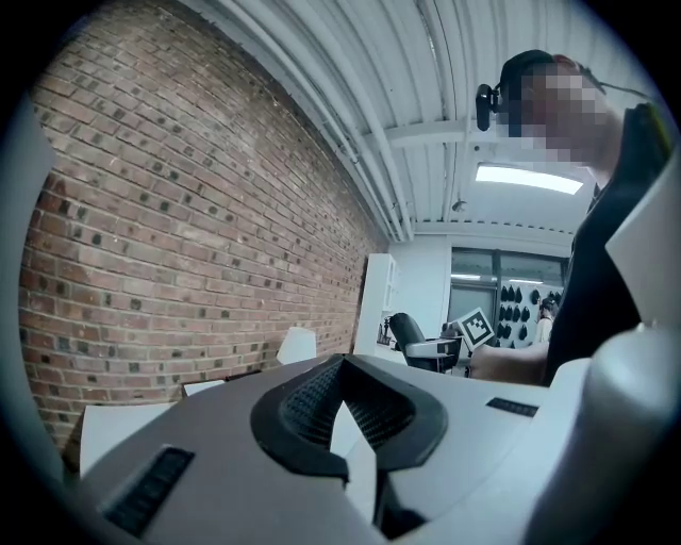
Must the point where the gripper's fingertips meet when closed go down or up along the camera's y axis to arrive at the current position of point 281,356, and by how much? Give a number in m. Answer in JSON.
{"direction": "down", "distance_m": 0.383}

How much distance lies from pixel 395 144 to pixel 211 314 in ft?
6.13

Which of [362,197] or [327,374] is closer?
[327,374]

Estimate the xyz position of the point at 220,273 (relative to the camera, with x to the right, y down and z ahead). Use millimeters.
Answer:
(-525, 3, 599)

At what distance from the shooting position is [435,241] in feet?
9.03

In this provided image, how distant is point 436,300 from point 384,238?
1418 millimetres

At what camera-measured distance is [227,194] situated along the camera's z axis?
0.58 m

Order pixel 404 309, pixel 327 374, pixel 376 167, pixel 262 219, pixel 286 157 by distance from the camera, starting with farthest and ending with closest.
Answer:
pixel 404 309, pixel 376 167, pixel 286 157, pixel 262 219, pixel 327 374

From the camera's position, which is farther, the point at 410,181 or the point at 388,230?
the point at 388,230

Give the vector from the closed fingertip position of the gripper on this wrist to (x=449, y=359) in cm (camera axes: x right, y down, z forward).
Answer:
(20.9, 12.1, 15.0)

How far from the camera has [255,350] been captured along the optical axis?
2.482 ft

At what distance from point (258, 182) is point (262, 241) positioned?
0.31 metres

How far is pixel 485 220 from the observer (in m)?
2.30

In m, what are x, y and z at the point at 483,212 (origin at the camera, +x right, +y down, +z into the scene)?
(2.447, -1.036, 2.111)

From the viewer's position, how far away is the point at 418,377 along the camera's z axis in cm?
7.3

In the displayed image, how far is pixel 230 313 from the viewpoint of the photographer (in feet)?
2.10

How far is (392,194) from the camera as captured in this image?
188.8cm

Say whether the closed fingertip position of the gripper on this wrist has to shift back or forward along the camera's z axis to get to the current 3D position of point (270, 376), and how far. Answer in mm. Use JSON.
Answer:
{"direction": "back", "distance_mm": 35}

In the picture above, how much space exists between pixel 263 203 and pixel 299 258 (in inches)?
16.00

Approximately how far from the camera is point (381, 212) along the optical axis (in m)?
2.10

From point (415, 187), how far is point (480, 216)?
145.0 centimetres

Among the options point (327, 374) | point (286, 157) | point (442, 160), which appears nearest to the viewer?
point (327, 374)

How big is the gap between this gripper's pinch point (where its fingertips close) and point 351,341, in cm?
190.9

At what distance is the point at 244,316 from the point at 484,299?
350.3 centimetres

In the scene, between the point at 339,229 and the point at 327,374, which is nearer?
the point at 327,374

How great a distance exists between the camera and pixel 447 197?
2047 mm

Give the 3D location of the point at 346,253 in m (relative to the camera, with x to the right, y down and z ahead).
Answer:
(0.050, -0.186, 1.582)
